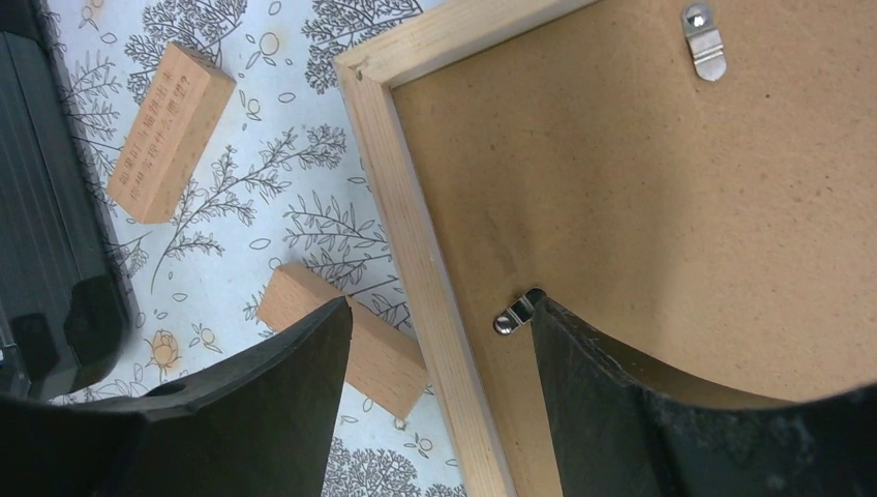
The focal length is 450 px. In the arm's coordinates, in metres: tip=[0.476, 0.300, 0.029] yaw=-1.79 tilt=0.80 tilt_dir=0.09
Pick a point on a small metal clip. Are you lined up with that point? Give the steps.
Small metal clip: pixel (516, 314)
Where the gripper would land, going straight down: (451, 300)
Gap right in the picture ≈ 0.022 m
Gap up in the picture ≈ -0.005 m
Picture right, in the arm's axes = (cos(yaw), sin(yaw)) = (cos(-1.79), sin(-1.79)) = (-0.217, -0.976)
Picture up, in the arm's axes = (-sin(yaw), cos(yaw)) = (0.976, -0.217)
Move = gap right * picture right + gap up * picture up = 0.022 * (-0.217, -0.976) + (-0.005) * (0.976, -0.217) = (-0.010, -0.020) m
New position = tip + move = (0.476, 0.300) + (-0.010, -0.020) = (0.466, 0.280) m
Distance to move = sqrt((-0.010)^2 + (-0.020)^2) = 0.022 m
Lined up (within 0.02 m)? 0.022 >= 0.02, so no
